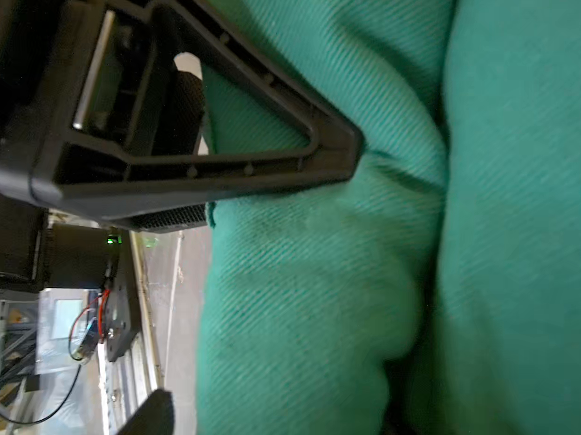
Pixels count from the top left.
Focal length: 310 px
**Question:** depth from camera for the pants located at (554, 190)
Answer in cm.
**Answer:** 6.6 cm

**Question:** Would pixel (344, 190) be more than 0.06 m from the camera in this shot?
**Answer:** yes

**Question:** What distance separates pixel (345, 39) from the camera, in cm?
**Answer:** 8.5 cm

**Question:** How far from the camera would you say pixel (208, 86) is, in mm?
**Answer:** 98 mm

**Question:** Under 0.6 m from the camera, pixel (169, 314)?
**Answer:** yes

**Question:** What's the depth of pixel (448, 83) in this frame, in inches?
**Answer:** 3.6 in

